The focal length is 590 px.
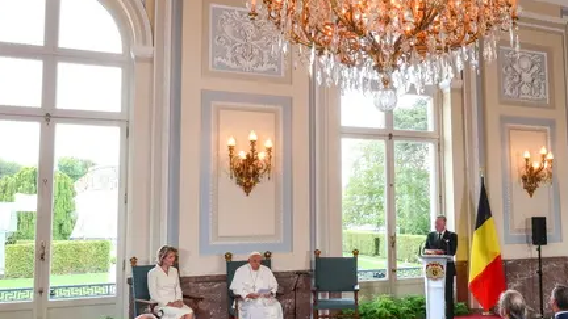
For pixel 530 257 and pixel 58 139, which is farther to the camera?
pixel 530 257

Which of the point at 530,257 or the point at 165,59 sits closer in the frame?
the point at 165,59

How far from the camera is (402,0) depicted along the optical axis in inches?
173

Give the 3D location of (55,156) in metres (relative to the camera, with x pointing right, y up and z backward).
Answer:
(-2.55, 0.03, -6.65)

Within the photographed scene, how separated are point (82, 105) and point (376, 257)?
4.24 metres

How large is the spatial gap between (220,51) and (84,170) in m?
2.07

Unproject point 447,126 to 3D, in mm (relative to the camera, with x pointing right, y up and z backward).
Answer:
(2368, 475, -8433)

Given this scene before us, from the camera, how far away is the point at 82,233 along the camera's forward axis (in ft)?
21.8

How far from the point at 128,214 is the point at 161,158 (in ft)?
2.44

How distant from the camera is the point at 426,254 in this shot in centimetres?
679

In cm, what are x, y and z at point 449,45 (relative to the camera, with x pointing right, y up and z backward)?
(135, 93, -475)

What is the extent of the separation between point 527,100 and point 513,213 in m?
1.72

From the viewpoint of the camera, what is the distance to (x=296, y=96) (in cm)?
726

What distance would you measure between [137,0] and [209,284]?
3.36 m

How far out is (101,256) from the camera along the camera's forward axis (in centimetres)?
670

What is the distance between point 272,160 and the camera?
7050mm

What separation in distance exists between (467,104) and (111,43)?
4.93 metres

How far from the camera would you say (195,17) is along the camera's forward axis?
691cm

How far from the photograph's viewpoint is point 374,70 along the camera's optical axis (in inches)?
196

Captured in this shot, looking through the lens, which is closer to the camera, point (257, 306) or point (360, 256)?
point (257, 306)

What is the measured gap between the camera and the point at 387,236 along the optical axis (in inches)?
317
